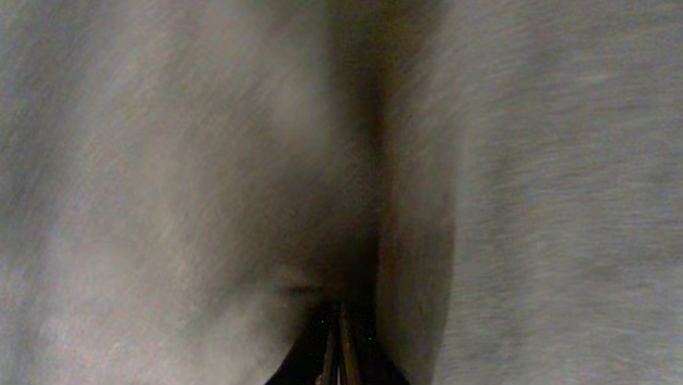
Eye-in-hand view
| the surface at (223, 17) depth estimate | 0.07 meters. |
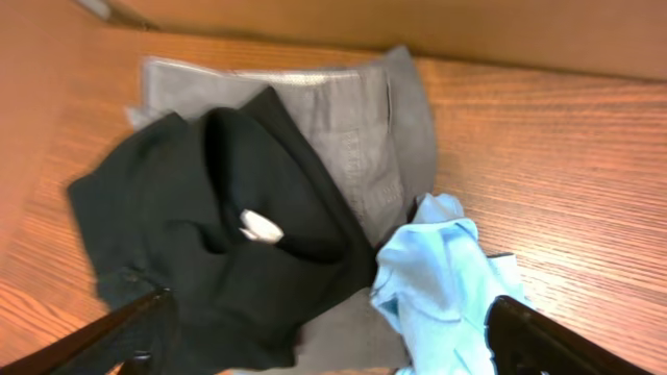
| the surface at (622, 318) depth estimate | 0.25 meters. |
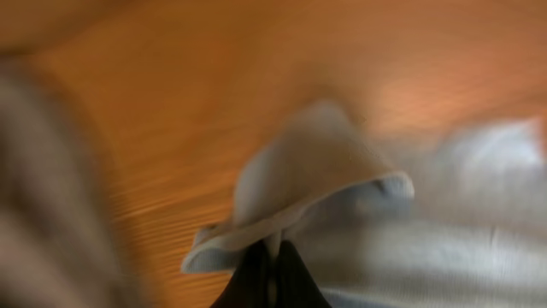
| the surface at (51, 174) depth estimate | 0.21 meters. |
